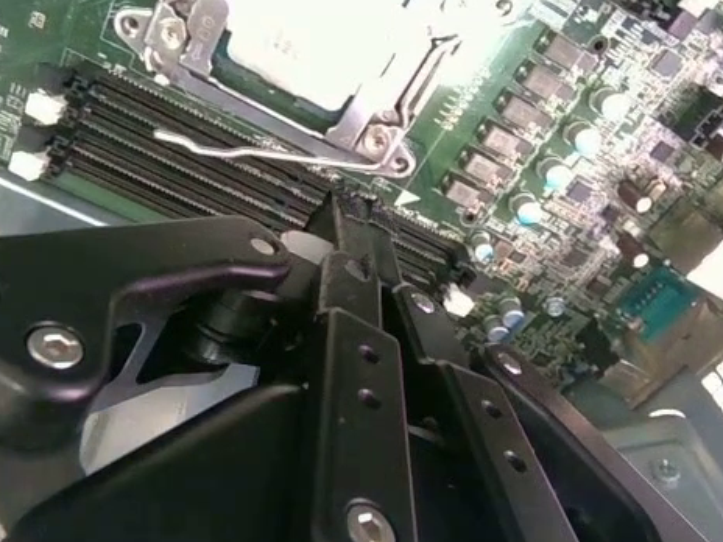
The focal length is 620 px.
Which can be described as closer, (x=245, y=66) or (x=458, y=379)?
(x=458, y=379)

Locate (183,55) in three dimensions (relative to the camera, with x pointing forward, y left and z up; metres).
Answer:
(0.176, 0.052, 0.063)

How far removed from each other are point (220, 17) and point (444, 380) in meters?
0.12

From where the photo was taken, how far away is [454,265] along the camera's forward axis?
0.22m

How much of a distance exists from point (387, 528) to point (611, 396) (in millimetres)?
194

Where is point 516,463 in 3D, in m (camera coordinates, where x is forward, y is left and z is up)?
(0.087, -0.021, -0.026)

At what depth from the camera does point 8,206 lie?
187mm

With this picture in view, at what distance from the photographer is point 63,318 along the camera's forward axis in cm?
7.1

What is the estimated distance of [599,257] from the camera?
0.753 ft

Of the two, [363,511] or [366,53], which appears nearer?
[363,511]

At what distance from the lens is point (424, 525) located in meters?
0.08

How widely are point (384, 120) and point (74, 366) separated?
145 mm

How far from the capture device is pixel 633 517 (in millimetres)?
93

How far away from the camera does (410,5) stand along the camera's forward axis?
17.2cm

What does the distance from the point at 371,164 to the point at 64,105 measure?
0.312 ft

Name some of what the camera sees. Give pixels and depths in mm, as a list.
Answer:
- cover (178, 30): 172 mm
- green board (0, 39): 176 mm

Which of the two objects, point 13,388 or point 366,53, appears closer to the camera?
point 13,388

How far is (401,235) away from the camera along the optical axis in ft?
0.71
